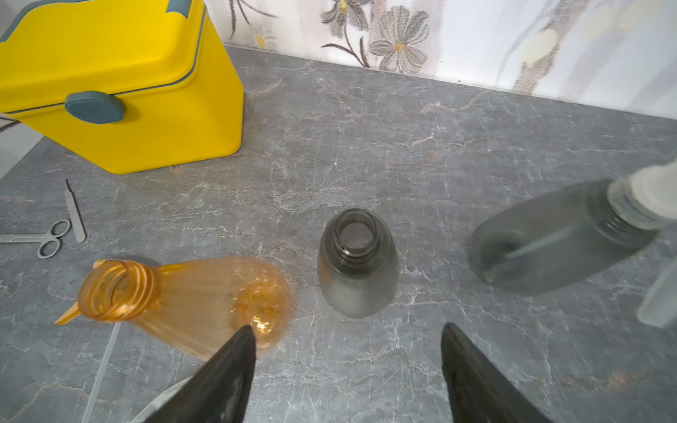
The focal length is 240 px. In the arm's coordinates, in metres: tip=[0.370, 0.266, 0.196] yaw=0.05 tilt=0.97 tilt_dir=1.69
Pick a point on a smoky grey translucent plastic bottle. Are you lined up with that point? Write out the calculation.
Smoky grey translucent plastic bottle: at (358, 266)
Where the gripper would land if lowered vertically: (361, 344)
Offset right in the picture ≈ 0.005 m
Offset up in the picture ≈ 0.039 m
Picture right, in the arm's axes = (cos(yaw), sin(yaw)) = (cos(0.05), sin(0.05)) = (0.999, 0.050)
Picture up, in the arm's axes = (-sin(yaw), cos(yaw)) = (-0.050, 0.999)
Move = offset right × picture right + offset up × picture up = 0.005 × (0.999, 0.050) + 0.039 × (-0.050, 0.999) = (0.003, 0.039) m
Target = tip + move = (0.370, 0.266) + (0.003, 0.039) = (0.373, 0.305) m
Distance to move = √(0.003² + 0.039²) = 0.039 m
Lined up (within 0.02 m)? 0.039 ≥ 0.02, so no
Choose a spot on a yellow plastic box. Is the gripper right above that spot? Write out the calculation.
Yellow plastic box: at (118, 75)
Where the gripper would land if lowered vertically: (361, 344)
Offset right in the picture ≈ -0.230 m
Offset up in the picture ≈ 0.218 m
Picture right, in the arm's axes = (cos(yaw), sin(yaw)) = (cos(0.05), sin(0.05)) = (0.999, 0.050)
Picture up, in the arm's axes = (-sin(yaw), cos(yaw)) = (-0.050, 0.999)
Move = offset right × picture right + offset up × picture up = -0.230 × (0.999, 0.050) + 0.218 × (-0.050, 0.999) = (-0.241, 0.206) m
Target = tip + move = (0.370, 0.266) + (-0.241, 0.206) = (0.129, 0.472) m
Distance to move = √((-0.241)² + 0.206²) = 0.317 m
Lined up (within 0.02 m)? 0.317 ≥ 0.02, so no
